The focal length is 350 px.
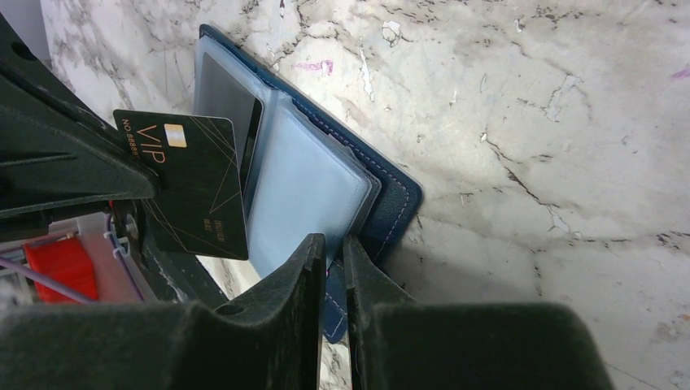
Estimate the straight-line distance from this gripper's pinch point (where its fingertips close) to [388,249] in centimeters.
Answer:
2.4

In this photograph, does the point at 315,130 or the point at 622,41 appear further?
the point at 315,130

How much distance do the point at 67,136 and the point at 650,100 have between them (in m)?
0.204

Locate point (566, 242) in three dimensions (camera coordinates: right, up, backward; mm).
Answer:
(62, -13, -99)

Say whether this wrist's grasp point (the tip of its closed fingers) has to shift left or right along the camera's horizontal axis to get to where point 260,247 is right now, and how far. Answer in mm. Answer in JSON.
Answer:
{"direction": "left", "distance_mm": 42}

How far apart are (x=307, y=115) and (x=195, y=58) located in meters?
0.094

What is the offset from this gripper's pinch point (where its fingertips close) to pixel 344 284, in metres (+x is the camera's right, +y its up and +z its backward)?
(0.004, -0.020, -0.008)

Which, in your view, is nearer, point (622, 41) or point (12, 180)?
point (622, 41)

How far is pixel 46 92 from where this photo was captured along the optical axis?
153 mm

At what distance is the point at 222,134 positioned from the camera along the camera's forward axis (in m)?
0.159

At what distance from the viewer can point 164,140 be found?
0.527 feet

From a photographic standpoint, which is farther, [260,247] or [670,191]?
[260,247]

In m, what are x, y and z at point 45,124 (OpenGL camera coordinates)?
(-0.128, 0.031, -0.148)

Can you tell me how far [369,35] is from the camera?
127 mm

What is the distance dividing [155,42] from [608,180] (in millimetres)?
283

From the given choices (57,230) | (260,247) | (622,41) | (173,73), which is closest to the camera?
(622,41)

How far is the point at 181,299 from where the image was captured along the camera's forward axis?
1.116 feet

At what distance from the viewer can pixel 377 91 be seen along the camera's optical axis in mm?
130

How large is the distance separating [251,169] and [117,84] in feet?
0.804

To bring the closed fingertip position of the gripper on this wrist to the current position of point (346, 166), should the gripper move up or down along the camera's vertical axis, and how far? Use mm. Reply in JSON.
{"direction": "up", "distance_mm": 30}

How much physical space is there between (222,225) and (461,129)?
0.134 metres

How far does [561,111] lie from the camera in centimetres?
9.2

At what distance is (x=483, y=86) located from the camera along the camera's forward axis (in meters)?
0.104

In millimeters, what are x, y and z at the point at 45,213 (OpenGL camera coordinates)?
(-296, -16, -342)

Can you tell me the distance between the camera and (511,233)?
0.109 metres

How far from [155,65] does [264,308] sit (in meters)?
0.258

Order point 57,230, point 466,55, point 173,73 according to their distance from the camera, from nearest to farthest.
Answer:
point 466,55 → point 173,73 → point 57,230
